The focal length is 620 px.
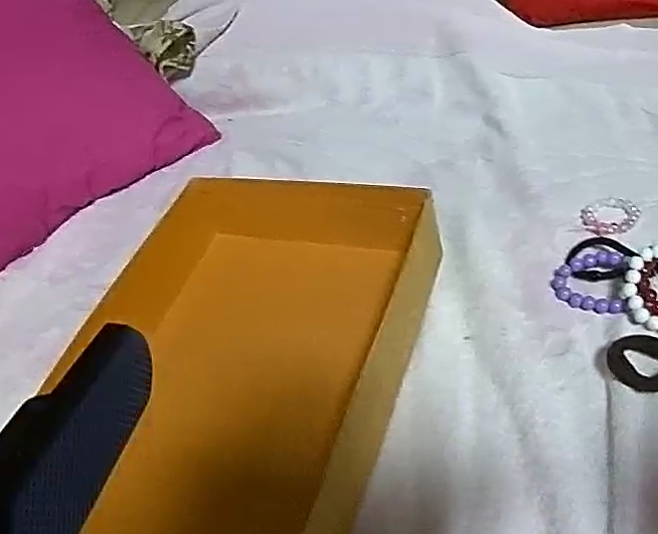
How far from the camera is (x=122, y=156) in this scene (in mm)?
633

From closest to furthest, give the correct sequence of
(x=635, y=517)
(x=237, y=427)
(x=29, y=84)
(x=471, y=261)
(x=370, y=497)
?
(x=635, y=517) < (x=370, y=497) < (x=237, y=427) < (x=471, y=261) < (x=29, y=84)

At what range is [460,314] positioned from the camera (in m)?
0.412

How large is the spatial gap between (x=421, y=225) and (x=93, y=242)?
1.154 ft

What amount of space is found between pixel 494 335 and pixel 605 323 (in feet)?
0.238

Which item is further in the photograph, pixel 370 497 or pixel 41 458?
pixel 370 497

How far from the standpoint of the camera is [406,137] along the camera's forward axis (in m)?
0.597

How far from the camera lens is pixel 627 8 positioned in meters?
0.776

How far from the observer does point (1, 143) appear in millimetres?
569

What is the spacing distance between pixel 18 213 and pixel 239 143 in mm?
256

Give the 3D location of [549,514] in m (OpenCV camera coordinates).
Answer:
(0.110, 0.134, 0.293)

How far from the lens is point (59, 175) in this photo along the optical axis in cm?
59.4

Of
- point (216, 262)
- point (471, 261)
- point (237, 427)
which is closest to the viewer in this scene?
point (237, 427)

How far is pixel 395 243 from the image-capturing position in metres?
0.451

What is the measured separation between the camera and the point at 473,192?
0.499 meters

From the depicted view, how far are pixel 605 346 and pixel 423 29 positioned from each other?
487 mm

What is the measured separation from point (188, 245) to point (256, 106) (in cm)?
31.4

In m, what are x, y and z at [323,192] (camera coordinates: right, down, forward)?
(-0.004, -0.053, 0.443)

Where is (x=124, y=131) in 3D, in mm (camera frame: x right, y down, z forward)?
(-225, -139, 637)

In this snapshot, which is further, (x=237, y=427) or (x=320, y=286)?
(x=320, y=286)

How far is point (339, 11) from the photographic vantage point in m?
0.754

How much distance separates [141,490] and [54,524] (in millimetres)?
309

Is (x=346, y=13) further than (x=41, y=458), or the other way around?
(x=346, y=13)
